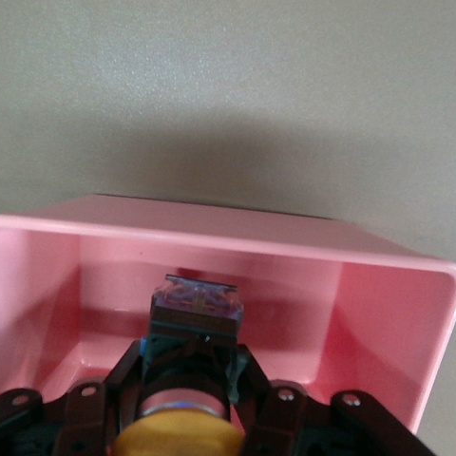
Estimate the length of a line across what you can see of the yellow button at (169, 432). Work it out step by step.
Actual size ≈ 2.9 cm
Edge pixels: (123, 432), (240, 432)
Size in pixels = 240 - 123 = 117 px
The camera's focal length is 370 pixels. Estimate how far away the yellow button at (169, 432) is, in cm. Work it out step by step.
Distance from the camera = focal length * actual size / size in pixels = 370 * 2.9 / 117 = 9.2 cm
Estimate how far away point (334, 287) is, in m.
0.186
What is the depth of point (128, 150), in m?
0.164
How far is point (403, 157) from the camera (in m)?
0.170
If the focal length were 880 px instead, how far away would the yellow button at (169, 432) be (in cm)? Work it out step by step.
Distance from the camera = focal length * actual size / size in pixels = 880 * 2.9 / 117 = 21.8 cm
